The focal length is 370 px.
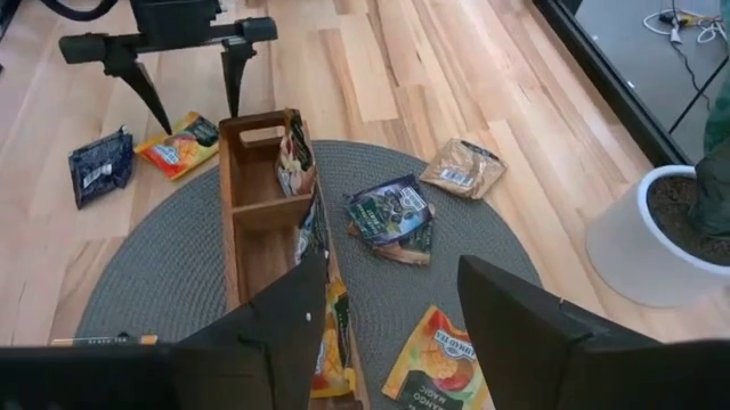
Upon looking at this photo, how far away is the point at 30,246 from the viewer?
1.044ft

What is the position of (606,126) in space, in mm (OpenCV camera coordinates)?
(276, -91, 412)

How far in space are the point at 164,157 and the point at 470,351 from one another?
32.8cm

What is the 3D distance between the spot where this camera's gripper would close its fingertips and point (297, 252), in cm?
19.6

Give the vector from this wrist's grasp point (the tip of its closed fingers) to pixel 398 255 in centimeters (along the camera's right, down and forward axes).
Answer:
(2.1, 2.3, 20.5)

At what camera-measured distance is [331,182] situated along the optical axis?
1.181ft

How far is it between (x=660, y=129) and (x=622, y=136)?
0.03 meters

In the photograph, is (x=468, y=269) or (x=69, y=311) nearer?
(x=468, y=269)

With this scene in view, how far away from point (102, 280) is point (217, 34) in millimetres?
227

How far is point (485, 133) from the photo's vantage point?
40.2cm

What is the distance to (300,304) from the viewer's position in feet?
0.24

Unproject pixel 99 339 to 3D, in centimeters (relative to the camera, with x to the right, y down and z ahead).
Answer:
(-19.2, 9.7, 26.8)

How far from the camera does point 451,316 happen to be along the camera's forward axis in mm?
295

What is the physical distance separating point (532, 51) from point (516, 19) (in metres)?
0.07

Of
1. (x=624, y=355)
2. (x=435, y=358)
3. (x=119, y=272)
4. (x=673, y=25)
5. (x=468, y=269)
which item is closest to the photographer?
(x=624, y=355)

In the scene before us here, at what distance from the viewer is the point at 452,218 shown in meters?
0.34

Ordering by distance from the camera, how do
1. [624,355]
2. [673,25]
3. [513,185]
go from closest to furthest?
1. [624,355]
2. [513,185]
3. [673,25]

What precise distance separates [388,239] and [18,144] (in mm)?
393

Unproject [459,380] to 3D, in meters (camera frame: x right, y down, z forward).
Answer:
(0.070, 0.125, 0.264)

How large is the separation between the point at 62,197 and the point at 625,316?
51.1 centimetres

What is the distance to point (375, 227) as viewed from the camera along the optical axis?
0.32m

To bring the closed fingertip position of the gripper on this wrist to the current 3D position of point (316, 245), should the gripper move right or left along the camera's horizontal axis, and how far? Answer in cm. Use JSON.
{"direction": "left", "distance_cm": 4.3}

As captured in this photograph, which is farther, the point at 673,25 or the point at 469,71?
the point at 673,25

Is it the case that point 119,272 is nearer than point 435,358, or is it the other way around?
point 435,358

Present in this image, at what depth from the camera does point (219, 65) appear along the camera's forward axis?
44.9 cm

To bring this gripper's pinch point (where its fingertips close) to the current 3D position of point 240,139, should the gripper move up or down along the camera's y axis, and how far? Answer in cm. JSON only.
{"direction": "up", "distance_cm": 8.0}

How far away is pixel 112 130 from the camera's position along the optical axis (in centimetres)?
39.0
